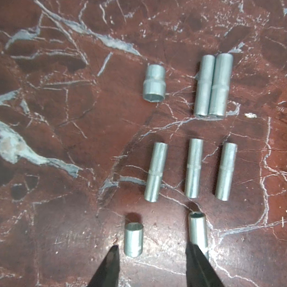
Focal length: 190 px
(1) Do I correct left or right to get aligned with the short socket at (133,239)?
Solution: Left
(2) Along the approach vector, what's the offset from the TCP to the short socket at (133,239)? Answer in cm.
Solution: Roughly 3.6 cm
